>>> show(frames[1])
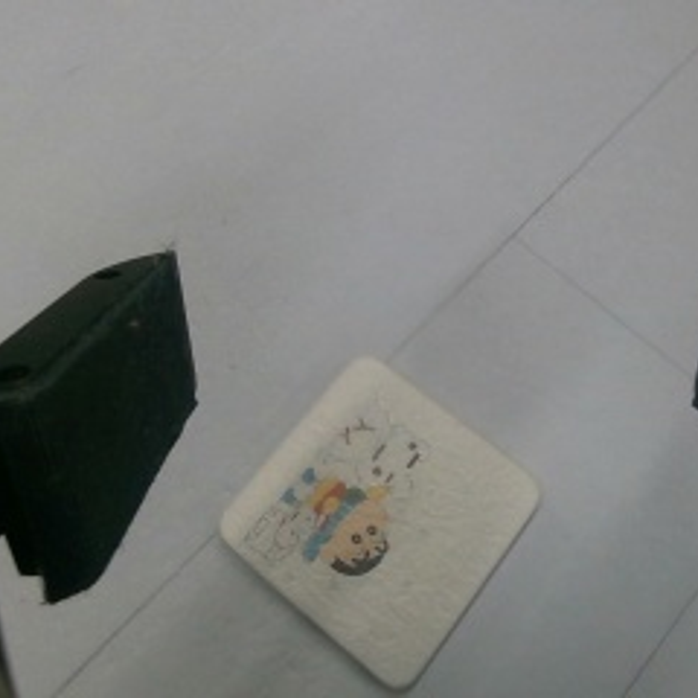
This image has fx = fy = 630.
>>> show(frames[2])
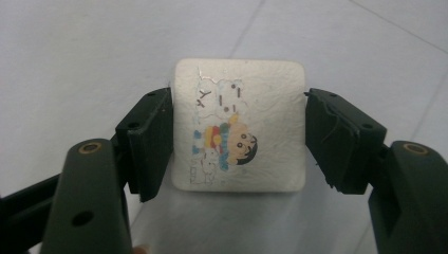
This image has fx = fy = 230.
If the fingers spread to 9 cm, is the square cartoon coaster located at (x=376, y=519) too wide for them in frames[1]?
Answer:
No.
